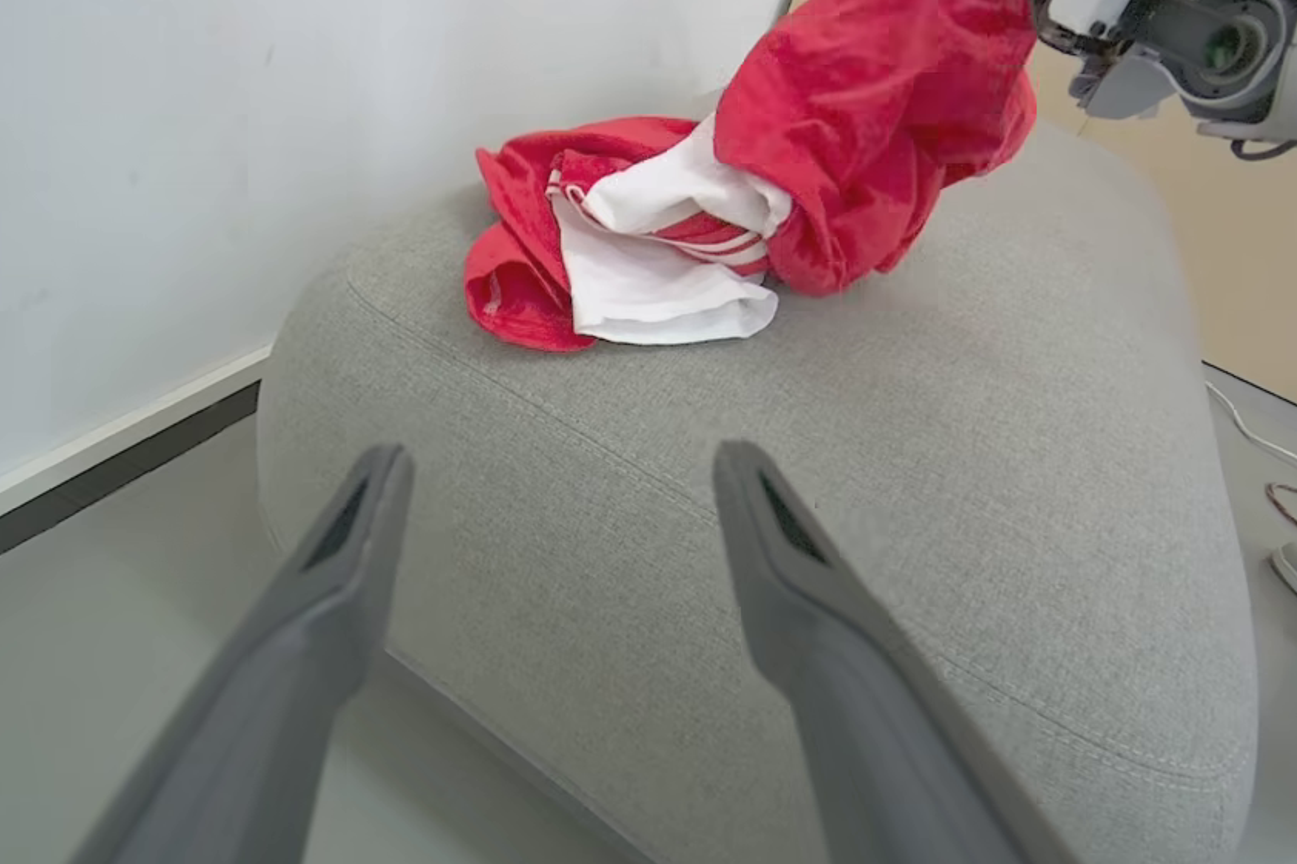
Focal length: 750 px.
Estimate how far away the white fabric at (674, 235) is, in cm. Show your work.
Real size ≈ 12.1 cm
Endpoints: (564, 256), (788, 215)
Size in the image = sqrt((788 - 564)^2 + (256 - 215)^2) = 228 px
Depth = focal length * real size / size in the image = 750 * 12.1 / 228 = 39.8 cm
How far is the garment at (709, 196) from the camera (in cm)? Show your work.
Real size ≈ 30.4 cm
Endpoints: (483, 326), (1028, 14)
Size in the image = sqrt((1028 - 483)^2 + (326 - 14)^2) = 628 px
Depth = focal length * real size / size in the image = 750 * 30.4 / 628 = 36.3 cm
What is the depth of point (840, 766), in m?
0.07
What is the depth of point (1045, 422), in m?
0.40
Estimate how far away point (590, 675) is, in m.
0.39
